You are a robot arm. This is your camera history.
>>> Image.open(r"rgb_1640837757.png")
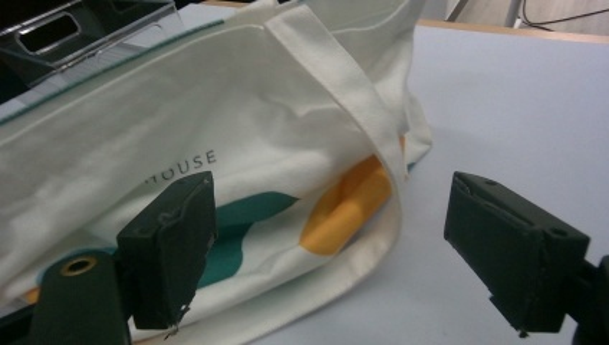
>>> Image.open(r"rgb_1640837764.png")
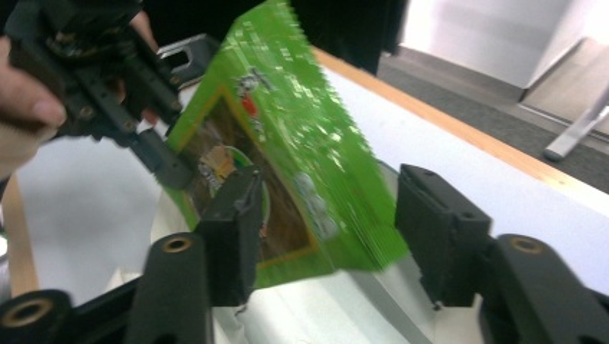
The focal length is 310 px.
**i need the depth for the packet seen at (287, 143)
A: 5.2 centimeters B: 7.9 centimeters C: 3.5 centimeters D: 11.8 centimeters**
D

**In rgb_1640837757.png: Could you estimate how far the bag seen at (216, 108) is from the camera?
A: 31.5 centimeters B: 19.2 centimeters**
B

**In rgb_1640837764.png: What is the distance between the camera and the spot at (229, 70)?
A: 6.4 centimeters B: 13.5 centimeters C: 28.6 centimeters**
B

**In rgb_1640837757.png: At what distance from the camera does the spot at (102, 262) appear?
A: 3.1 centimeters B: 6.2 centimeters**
B

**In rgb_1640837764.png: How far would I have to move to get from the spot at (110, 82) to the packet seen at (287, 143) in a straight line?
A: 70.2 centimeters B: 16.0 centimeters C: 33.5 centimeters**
B

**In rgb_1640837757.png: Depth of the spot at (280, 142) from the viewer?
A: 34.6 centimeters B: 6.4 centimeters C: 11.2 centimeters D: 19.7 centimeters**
D

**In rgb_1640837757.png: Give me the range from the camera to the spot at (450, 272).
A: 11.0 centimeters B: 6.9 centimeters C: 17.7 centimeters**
C

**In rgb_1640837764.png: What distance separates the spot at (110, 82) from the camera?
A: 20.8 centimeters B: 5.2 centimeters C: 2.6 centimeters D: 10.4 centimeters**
A

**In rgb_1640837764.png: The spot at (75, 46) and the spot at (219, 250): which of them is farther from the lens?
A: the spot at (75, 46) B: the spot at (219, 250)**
A

